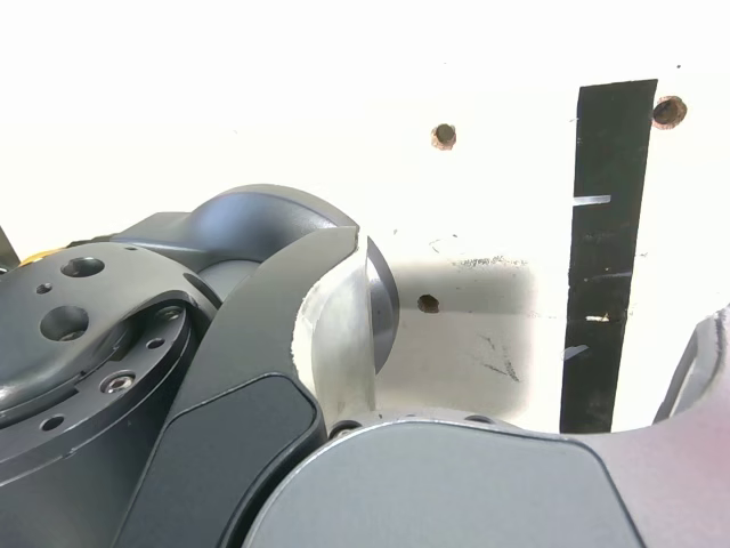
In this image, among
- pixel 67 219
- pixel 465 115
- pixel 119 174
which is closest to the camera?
pixel 465 115

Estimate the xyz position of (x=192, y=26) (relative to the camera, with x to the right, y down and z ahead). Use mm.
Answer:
(-61, -89, 159)

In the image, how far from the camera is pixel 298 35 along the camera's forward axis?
15.0cm

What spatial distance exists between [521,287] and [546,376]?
1.75 inches

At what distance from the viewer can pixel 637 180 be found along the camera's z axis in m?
0.14

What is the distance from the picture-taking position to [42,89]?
191mm

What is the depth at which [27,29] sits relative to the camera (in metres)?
0.18

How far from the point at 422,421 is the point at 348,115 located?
0.12 meters

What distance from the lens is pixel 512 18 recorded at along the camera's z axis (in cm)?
13.0

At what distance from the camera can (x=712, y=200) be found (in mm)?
137

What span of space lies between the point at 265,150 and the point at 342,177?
3.3 cm

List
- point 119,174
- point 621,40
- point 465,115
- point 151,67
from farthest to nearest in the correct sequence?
point 119,174
point 151,67
point 465,115
point 621,40

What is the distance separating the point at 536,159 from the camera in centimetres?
14.7

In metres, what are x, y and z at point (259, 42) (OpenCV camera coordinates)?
(-0.036, -0.081, 0.155)

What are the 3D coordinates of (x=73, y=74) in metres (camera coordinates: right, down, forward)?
(-0.119, -0.083, 0.183)

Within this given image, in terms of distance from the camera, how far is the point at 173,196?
7.83 inches

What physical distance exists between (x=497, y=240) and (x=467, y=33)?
70 mm

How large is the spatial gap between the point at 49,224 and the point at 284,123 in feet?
0.50

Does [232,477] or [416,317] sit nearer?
[232,477]

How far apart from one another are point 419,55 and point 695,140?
8.7 centimetres

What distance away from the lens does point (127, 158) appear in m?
0.20

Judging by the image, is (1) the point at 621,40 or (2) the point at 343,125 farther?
(2) the point at 343,125
